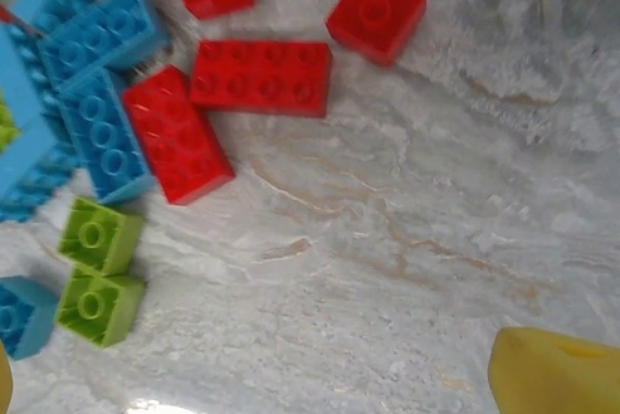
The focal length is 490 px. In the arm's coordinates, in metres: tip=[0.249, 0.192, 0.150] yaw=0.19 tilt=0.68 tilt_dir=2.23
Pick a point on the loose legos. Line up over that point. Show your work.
Loose legos: at (98, 126)
Where the gripper would land: (354, 291)
Error right in the picture ≈ -0.120 m
Error up in the picture ≈ 0.083 m
Picture right, in the arm's axes = (cos(yaw), sin(yaw)) = (cos(0.19), sin(0.19)) = (0.982, 0.189)
Picture up, in the arm's axes = (-sin(yaw), cos(yaw)) = (-0.189, 0.982)
Move = error right × picture right + error up × picture up = -0.120 × (0.982, 0.189) + 0.083 × (-0.189, 0.982) = (-0.134, 0.059) m
Goal = tip + move = (0.249, 0.192) + (-0.134, 0.059) = (0.115, 0.251) m
Length of the move = √((-0.134)² + 0.059²) = 0.146 m
Lined up before the move (within 0.02 m)? 0.146 ≥ 0.02, so no
